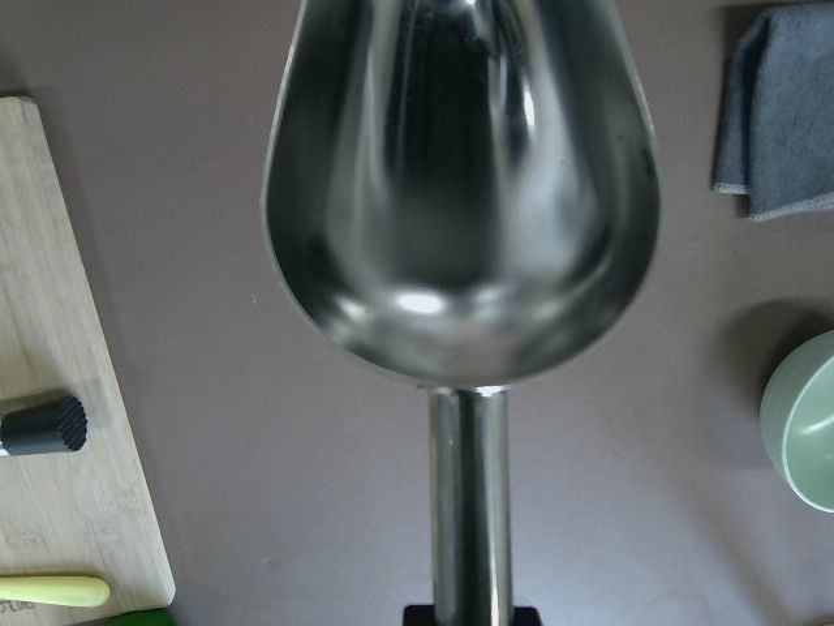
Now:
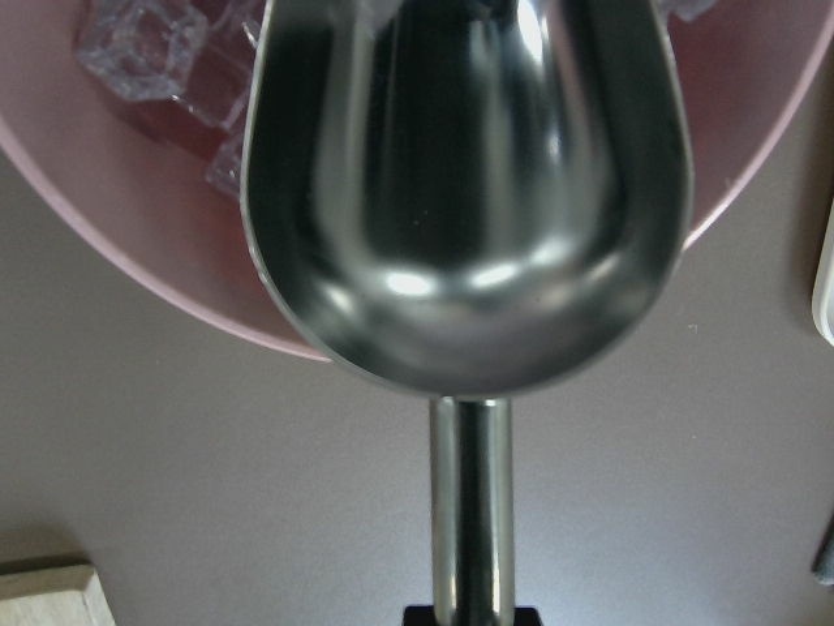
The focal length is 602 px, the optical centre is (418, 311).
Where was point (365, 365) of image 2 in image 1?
moved
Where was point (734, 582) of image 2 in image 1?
hidden
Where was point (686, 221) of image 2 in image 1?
moved
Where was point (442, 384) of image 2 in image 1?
moved
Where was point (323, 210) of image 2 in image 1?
moved
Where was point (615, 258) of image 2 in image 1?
moved
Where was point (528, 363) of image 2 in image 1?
moved
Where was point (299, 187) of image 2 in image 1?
moved
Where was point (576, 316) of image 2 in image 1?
moved
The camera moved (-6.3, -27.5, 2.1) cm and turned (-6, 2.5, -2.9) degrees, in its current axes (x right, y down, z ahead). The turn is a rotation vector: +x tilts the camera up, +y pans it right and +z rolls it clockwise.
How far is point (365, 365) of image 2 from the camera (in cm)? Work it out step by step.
In image 1: it moved, so can't triangulate
Estimated depth: about 11.8 cm
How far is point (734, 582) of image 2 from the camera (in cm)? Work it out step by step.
In image 1: hidden, so can't triangulate
Estimated depth: about 36.1 cm
